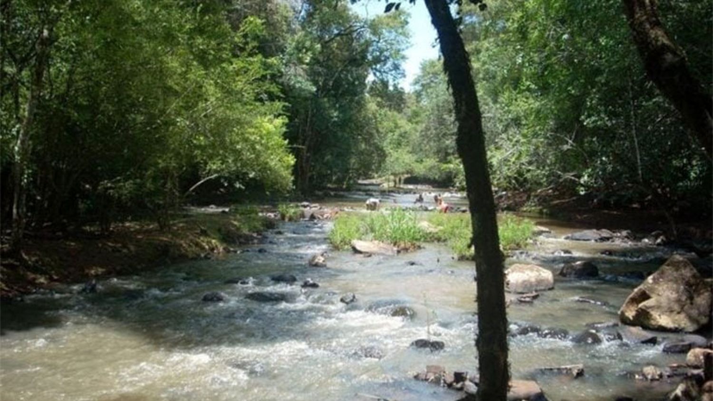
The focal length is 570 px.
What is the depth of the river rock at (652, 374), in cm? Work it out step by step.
Edges: (641, 373), (663, 373)
Physical size ≈ 29.4 cm
Size in the image = 663 - 641 = 22 px
Distance from the camera = focal length × physical size / size in the image = 570 × 29.4 / 22 = 761.7 cm
